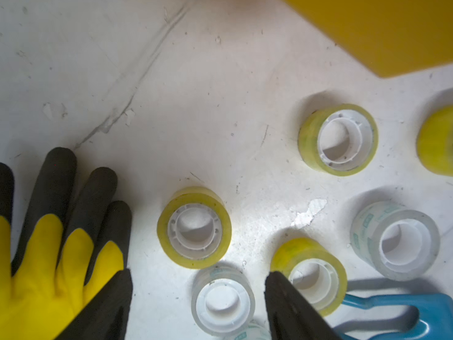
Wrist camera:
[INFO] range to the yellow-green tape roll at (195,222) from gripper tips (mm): 58
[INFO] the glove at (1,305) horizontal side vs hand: left
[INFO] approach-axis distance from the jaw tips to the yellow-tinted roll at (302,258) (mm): 35
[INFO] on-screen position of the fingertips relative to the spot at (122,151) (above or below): below
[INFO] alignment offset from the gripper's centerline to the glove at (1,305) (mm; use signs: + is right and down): [-119, 37]
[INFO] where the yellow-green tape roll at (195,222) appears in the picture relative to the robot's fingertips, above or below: above
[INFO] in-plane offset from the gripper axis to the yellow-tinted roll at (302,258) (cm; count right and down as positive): [6.7, 2.7]
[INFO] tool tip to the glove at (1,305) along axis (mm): 12
